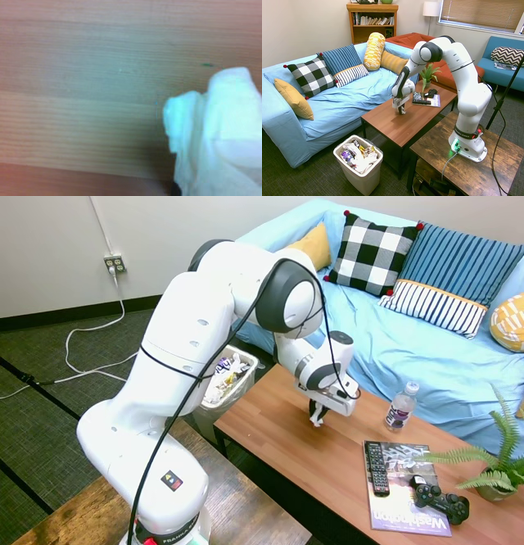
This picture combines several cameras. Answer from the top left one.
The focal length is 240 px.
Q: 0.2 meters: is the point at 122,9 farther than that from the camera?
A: No
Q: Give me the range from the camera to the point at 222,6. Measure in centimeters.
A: 14.6
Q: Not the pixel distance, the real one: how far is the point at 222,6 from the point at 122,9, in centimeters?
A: 5.9
